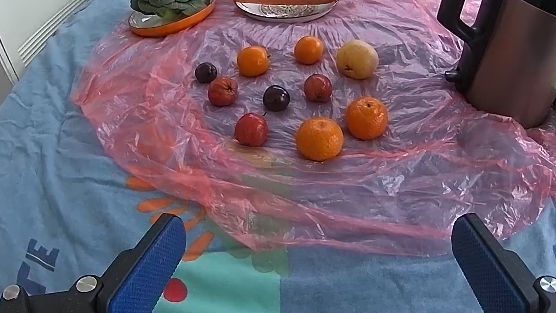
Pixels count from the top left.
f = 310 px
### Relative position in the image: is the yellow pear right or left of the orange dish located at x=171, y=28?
Right.

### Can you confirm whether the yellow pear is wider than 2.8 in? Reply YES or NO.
NO.

